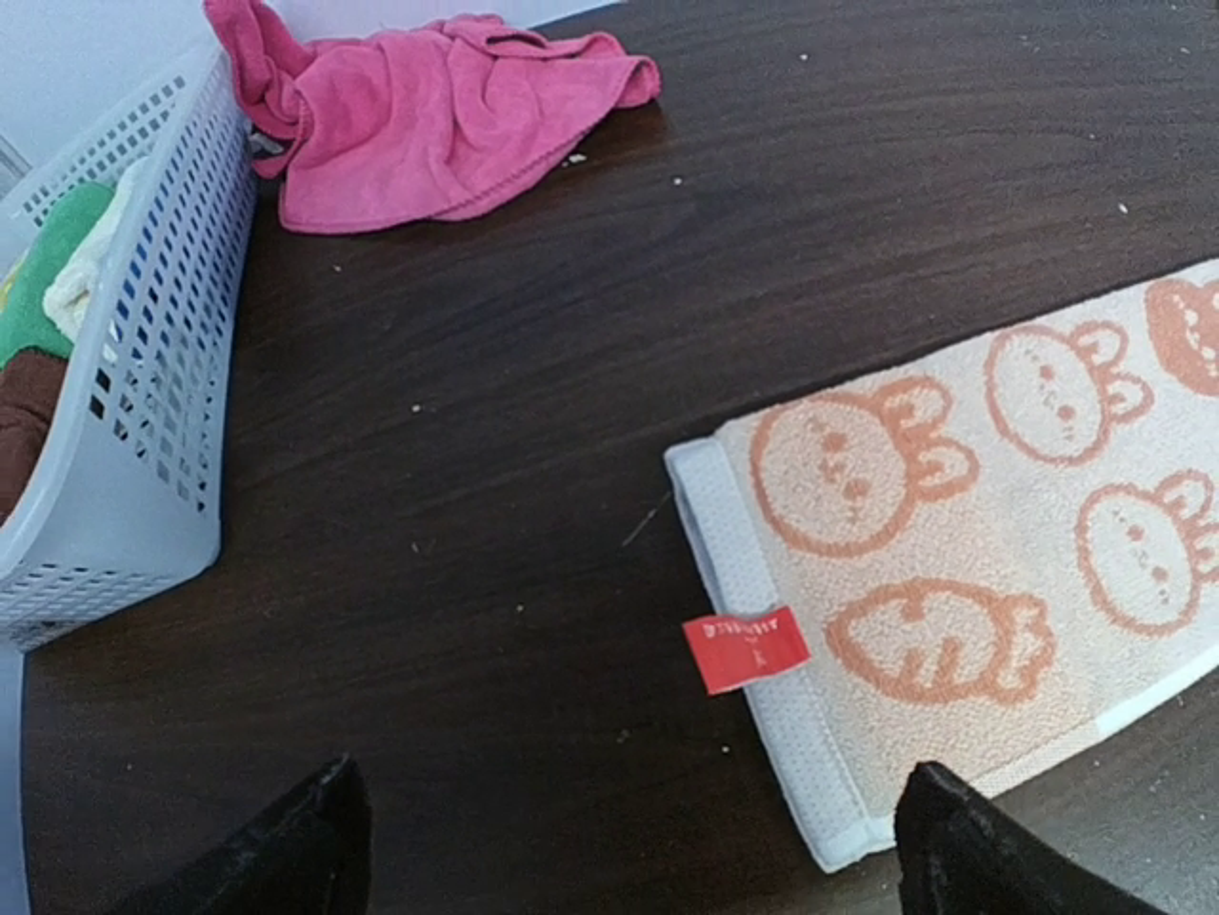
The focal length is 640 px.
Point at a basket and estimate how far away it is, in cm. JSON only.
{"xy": [111, 525], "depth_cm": 16.1}
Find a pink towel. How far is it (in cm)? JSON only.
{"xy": [442, 119], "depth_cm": 27.8}
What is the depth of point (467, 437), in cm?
22.1
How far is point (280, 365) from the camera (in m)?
0.26
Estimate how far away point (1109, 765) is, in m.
0.13
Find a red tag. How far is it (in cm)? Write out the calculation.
Pixel: (738, 652)
Endpoints: (695, 661), (797, 624)
Span in the image = sqrt((797 - 695)^2 + (661 - 624)^2) = 109 px
True span: about 2.9 cm
Depth = focal length * true span / span in the image = 640 * 2.9 / 109 = 17.0 cm
